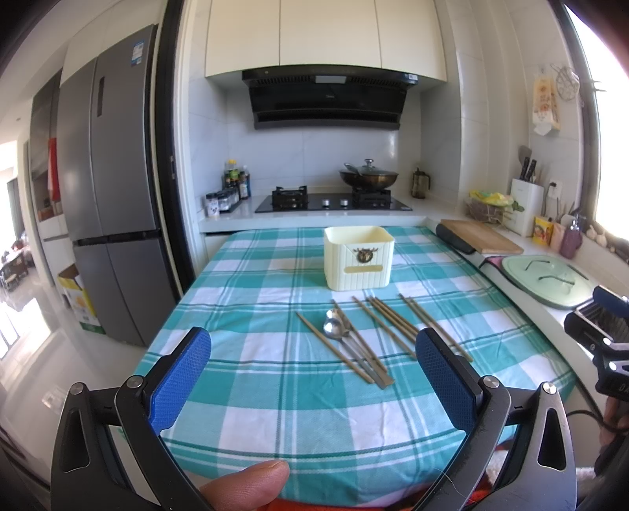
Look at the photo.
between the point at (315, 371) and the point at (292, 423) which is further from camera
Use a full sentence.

When the point at (315, 371) and the point at (292, 423) are compared by camera distance, the farther is the point at (315, 371).

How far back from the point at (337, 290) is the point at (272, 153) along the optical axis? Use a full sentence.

How much farther the point at (272, 153) is than the point at (337, 290) from the camera: 81.9 cm.

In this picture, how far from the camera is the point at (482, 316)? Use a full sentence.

The range from the camera to the point at (482, 316) is 45.7 cm.

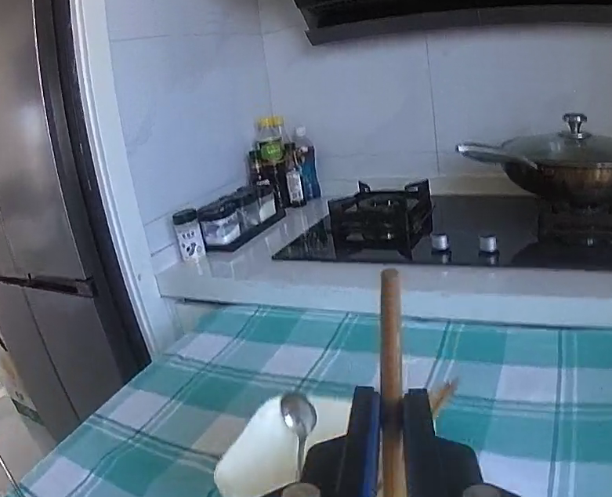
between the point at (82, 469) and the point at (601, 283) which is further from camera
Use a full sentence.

When the point at (82, 469) and the point at (601, 283) are compared by camera distance, the farther is the point at (601, 283).

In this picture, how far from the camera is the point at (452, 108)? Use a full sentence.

The range from the camera to the point at (452, 108) is 115.9 cm.

